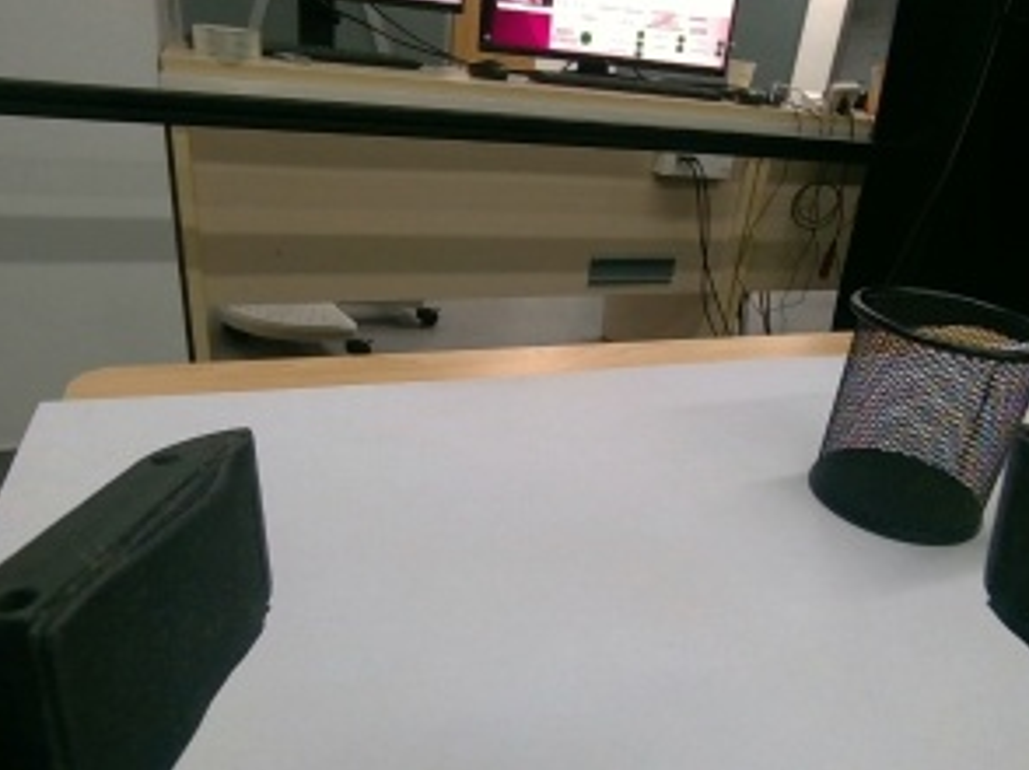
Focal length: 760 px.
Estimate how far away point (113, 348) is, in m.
1.327
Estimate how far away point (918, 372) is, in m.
0.320
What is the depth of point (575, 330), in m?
2.360
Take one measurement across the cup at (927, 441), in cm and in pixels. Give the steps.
Actual size: about 12.5 cm
Edge pixels: (903, 540), (963, 299)
Apparent size = sqrt((963 - 903)^2 + (540 - 299)^2) = 248 px
